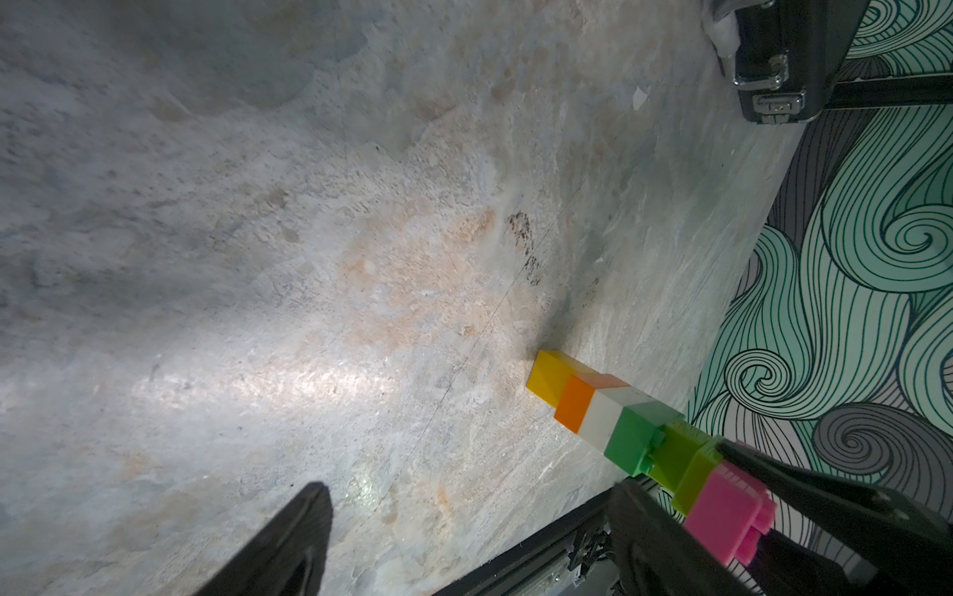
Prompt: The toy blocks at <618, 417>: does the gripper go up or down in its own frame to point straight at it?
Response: down

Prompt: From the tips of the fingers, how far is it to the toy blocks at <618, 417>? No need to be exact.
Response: 14 cm

